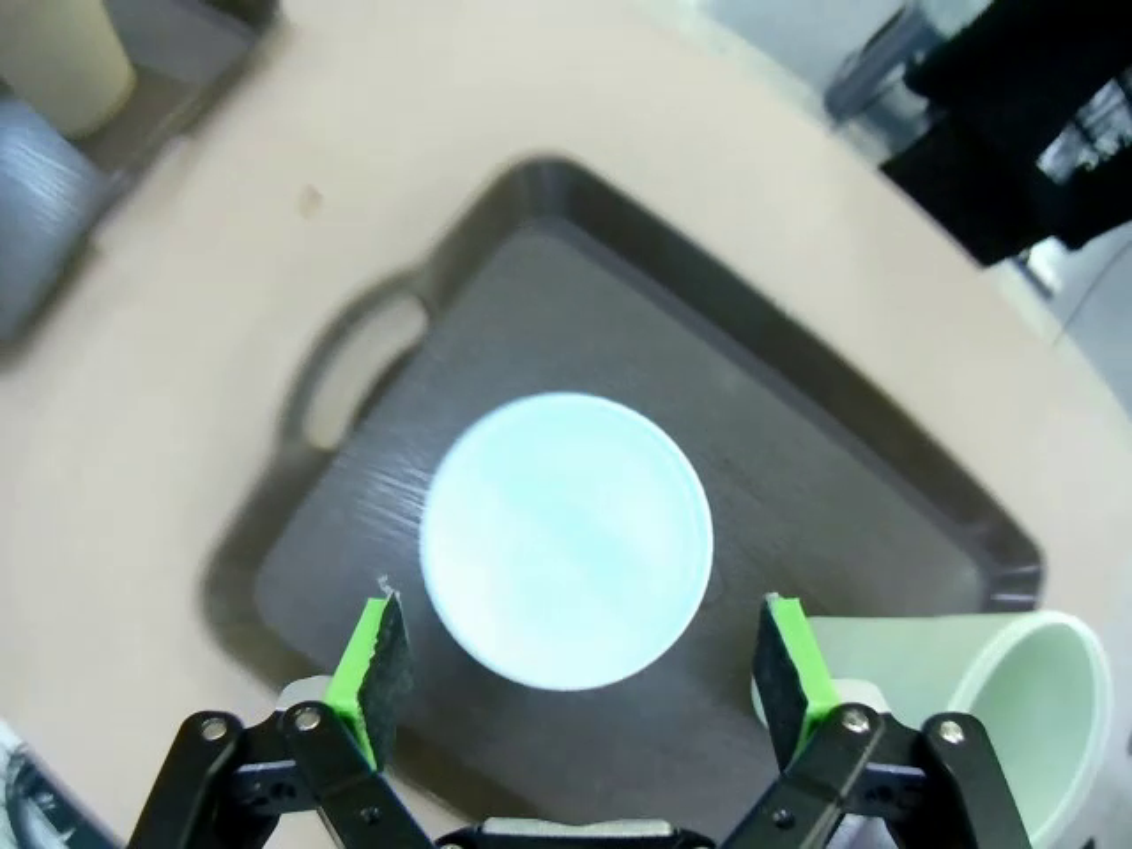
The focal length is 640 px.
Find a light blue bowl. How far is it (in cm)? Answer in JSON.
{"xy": [568, 520], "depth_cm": 24.4}
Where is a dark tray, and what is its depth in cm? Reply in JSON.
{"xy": [559, 287], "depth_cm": 31.4}
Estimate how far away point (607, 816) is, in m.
0.280
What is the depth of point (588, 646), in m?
0.238
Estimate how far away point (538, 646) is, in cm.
23.5
